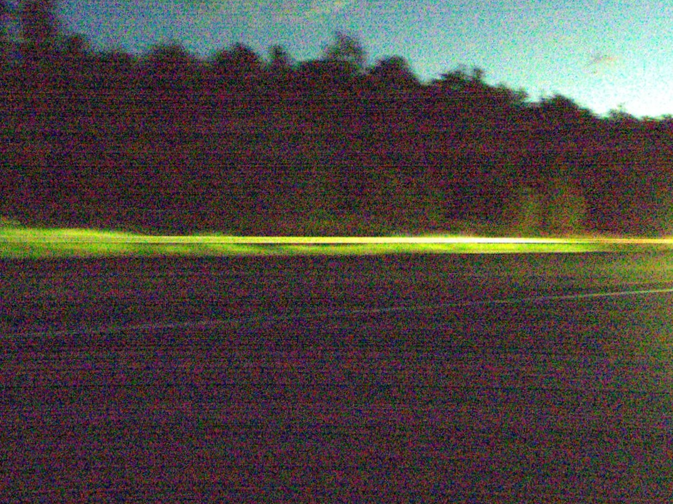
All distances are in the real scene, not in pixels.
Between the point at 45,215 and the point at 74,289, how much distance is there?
2564cm

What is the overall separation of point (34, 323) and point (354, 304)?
5541 mm

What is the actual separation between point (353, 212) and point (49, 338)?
4907 centimetres

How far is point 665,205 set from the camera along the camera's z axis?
82.0 metres

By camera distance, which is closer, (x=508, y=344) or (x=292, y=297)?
(x=508, y=344)

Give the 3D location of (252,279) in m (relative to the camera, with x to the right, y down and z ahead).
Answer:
(-1.52, 0.48, 10.94)

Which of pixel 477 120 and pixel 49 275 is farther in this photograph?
pixel 477 120

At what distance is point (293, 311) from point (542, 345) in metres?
3.83

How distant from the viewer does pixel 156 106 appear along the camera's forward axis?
53105 millimetres

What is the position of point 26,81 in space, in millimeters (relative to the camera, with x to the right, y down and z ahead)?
(-23666, -12531, 43928)

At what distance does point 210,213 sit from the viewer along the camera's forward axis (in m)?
35.8

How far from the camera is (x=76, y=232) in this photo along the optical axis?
27009 millimetres

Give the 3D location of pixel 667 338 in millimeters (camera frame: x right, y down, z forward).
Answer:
(4368, 1101, 9154)

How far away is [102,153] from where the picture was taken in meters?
44.2

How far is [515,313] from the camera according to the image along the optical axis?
11.0m

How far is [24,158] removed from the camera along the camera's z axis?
38.7m

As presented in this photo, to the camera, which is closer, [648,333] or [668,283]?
[648,333]

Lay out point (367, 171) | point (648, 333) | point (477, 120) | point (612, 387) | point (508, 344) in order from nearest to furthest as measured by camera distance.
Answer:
point (612, 387) < point (508, 344) < point (648, 333) < point (367, 171) < point (477, 120)

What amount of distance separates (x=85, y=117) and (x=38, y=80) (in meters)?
4.56

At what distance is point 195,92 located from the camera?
53983 millimetres

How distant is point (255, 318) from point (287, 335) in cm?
137

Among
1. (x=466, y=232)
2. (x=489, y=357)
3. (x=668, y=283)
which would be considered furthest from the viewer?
(x=466, y=232)

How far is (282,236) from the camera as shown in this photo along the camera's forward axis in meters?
32.7
